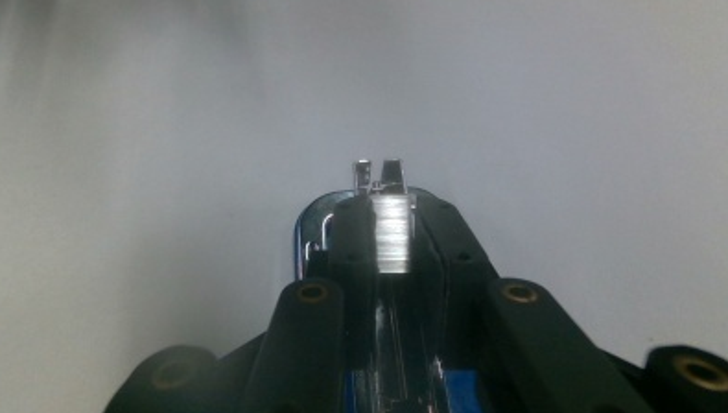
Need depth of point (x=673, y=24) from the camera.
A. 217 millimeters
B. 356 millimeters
A.
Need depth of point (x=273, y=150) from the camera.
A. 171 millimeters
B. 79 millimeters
A.
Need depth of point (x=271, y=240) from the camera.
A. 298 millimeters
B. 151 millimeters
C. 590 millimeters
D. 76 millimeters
B.
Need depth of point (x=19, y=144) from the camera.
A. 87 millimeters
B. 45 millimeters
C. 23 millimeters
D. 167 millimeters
D.
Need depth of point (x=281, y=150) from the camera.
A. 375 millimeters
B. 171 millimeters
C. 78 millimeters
B.
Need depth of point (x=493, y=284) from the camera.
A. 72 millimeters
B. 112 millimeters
A.
